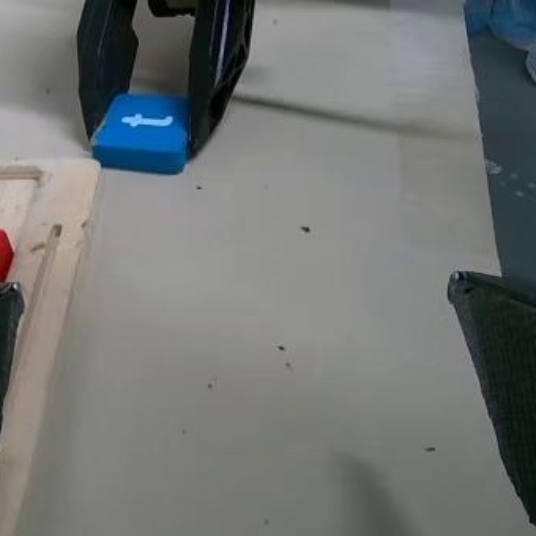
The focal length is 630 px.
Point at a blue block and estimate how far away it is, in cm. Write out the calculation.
Position in the image: (142, 134)
Edge pixels: (98, 134), (186, 134)
Size in the image = 186 - 98 = 88 px
Real size ≈ 2.9 cm
Distance = focal length · real size / size in the image = 630 · 2.9 / 88 = 20.8 cm
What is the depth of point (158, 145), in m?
0.197
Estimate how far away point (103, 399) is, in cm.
14.3
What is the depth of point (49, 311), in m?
0.159
